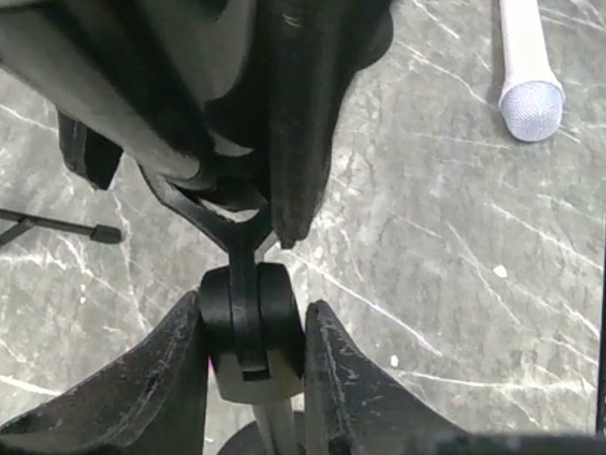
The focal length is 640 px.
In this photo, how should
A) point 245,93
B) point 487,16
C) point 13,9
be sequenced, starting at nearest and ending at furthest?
point 13,9 → point 245,93 → point 487,16

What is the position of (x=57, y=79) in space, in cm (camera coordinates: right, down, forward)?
(-3.2, -1.9, 8.2)

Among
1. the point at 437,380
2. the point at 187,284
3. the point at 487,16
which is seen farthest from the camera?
the point at 487,16

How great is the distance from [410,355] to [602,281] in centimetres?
15.5

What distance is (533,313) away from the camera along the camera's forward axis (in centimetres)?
45.0

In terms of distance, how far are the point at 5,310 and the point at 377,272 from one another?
0.274m

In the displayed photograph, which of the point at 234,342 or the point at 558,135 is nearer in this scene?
the point at 234,342

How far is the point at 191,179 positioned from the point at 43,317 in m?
0.388

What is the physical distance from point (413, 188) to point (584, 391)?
0.628ft

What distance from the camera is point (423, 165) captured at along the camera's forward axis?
51.9cm

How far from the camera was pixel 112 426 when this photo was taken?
7.4cm

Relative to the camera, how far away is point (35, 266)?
47.4 centimetres

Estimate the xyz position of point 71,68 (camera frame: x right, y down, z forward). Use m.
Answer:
(-0.029, -0.020, 0.080)

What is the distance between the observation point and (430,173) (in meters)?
0.514

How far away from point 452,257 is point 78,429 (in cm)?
42.5

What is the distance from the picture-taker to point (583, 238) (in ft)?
1.579

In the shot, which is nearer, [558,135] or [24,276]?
[24,276]

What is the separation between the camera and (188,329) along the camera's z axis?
4.62 inches

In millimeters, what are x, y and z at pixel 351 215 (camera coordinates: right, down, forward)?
(37, -10, 494)

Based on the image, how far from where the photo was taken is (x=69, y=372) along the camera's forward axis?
43.1cm

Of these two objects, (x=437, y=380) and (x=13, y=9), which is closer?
(x=13, y=9)

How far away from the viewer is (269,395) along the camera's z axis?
0.144 m

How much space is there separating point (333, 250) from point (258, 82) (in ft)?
1.268
